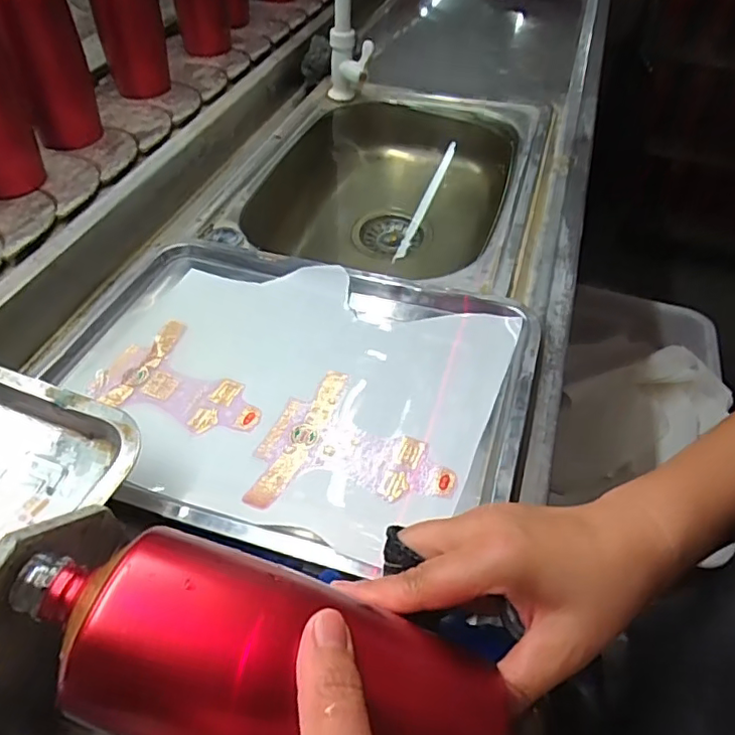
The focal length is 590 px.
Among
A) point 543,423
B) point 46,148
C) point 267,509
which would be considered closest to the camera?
point 267,509

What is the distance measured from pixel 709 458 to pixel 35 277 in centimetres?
54.3

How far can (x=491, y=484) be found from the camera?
398 mm

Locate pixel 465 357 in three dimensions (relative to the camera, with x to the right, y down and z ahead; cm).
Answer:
(8.3, -0.8, 49.8)

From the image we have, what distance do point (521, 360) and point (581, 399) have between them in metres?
0.575

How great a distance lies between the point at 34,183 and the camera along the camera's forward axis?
66.0cm

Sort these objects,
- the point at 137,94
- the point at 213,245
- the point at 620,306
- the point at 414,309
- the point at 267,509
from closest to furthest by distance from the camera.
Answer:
1. the point at 267,509
2. the point at 414,309
3. the point at 213,245
4. the point at 137,94
5. the point at 620,306

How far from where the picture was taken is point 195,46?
1.026m

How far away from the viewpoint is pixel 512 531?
27.1 centimetres

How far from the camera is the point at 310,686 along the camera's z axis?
8.04 inches

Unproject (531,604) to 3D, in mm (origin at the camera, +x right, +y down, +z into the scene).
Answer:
(74, 107, 265)

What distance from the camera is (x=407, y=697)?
0.785 feet

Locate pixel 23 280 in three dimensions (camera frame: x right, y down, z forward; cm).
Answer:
(-30.9, -7.8, 52.7)

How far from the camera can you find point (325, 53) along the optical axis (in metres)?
0.962

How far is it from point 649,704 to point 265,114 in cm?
88.8

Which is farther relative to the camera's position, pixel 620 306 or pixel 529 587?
pixel 620 306

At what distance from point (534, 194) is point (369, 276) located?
252 mm

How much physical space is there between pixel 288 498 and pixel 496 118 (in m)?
0.669

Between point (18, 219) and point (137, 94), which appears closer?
point (18, 219)

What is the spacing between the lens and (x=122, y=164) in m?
0.683

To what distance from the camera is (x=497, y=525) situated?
275 mm

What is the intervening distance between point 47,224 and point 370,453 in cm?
42.1

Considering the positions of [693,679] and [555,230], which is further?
[555,230]
